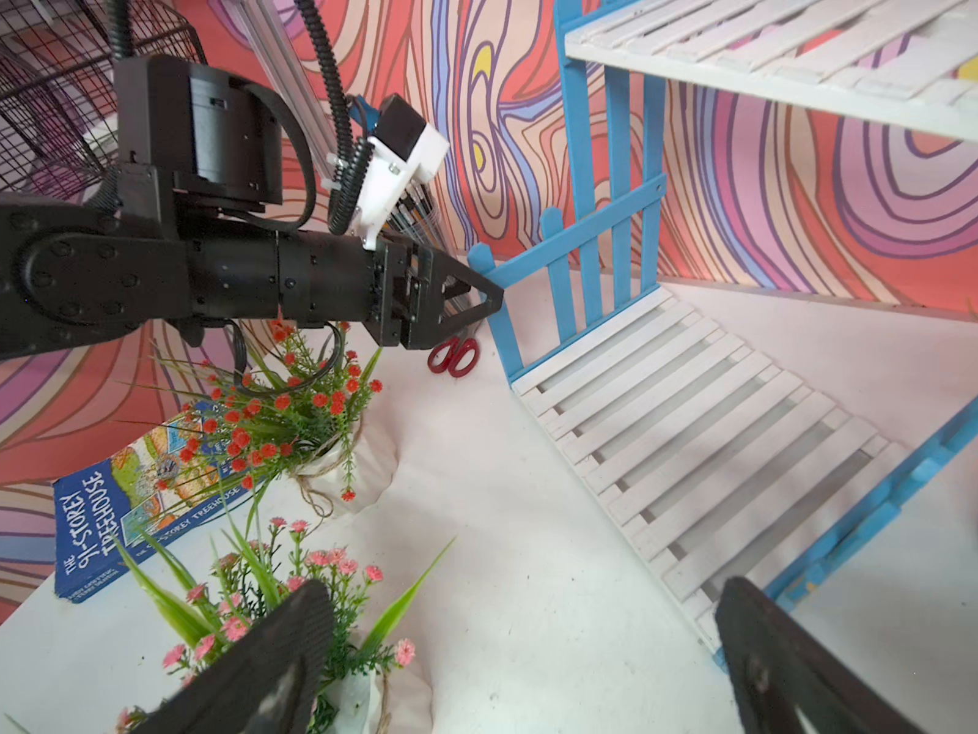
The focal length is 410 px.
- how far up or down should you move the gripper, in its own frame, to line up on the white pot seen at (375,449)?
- The gripper should go 153 millimetres down.
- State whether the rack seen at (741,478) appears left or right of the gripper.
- Easy: right.
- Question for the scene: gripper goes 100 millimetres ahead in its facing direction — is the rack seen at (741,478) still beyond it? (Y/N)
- Y.
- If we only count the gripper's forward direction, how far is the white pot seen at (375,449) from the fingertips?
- Approximately 254 millimetres.
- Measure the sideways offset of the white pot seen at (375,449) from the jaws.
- About 149 millimetres to the left.
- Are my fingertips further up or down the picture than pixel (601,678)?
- In the picture, the fingertips appear further up.
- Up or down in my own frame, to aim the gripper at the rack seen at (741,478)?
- It's down in the gripper's frame.
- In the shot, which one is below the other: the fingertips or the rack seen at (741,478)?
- In the shot, the fingertips are below the rack seen at (741,478).
